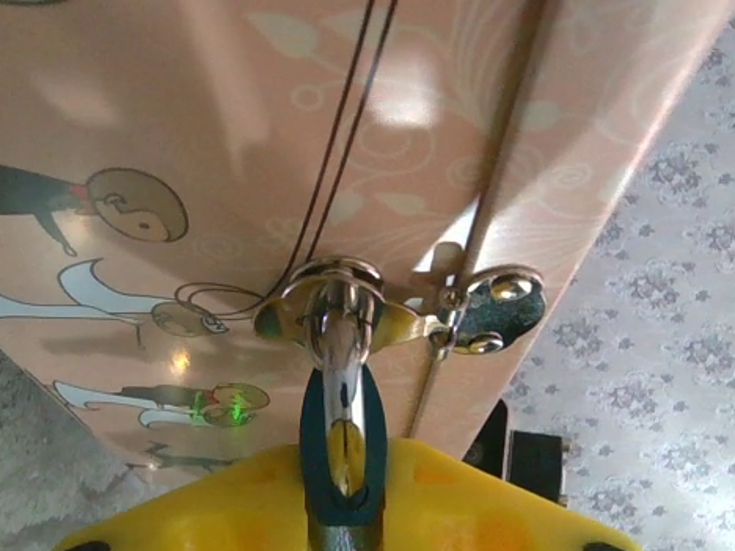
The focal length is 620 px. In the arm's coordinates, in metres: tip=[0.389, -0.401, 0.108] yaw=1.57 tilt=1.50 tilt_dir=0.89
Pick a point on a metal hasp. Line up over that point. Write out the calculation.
Metal hasp: pixel (333, 314)
Where the gripper would land: left of the picture
Gap right in the picture: about 0.019 m
Gap up in the picture: about 0.021 m
Picture right, in the arm's axes = (cos(yaw), sin(yaw)) = (cos(1.57), sin(1.57)) = (0.001, 1.000)
Picture up, in the arm's axes = (-sin(yaw), cos(yaw)) = (-1.000, 0.001)
Move = gap right * picture right + gap up * picture up = 0.019 * (0.001, 1.000) + 0.021 * (-1.000, 0.001) = (-0.021, 0.019) m
Target = tip + move = (0.389, -0.401) + (-0.021, 0.019) = (0.368, -0.382) m
Distance to move = sqrt((-0.021)^2 + 0.019^2) = 0.028 m
Already lined up (within 0.02 m)? 0.028 >= 0.02, so no
